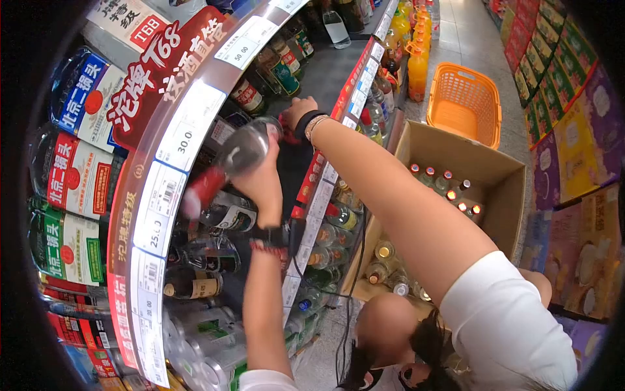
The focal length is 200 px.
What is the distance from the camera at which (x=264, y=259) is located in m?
0.29

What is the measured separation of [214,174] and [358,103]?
0.40 m

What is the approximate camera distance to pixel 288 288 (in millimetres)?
402

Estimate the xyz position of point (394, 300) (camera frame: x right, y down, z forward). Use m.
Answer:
(0.110, 0.170, 0.301)

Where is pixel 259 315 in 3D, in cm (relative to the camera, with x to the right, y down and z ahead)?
(-11.4, 18.2, 26.9)

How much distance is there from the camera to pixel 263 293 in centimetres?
28.3

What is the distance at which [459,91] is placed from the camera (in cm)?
72.4

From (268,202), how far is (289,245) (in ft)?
0.30

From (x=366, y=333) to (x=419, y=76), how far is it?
102.1 cm

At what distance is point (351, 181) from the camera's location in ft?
0.81

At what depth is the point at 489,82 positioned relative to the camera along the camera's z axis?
0.56 m

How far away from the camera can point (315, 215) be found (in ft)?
1.40

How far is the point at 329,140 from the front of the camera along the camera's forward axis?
28.1cm

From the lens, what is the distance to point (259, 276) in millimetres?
289

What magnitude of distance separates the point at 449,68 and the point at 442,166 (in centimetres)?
47.5

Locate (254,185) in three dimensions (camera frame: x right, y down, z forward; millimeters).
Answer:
(-120, -25, 299)
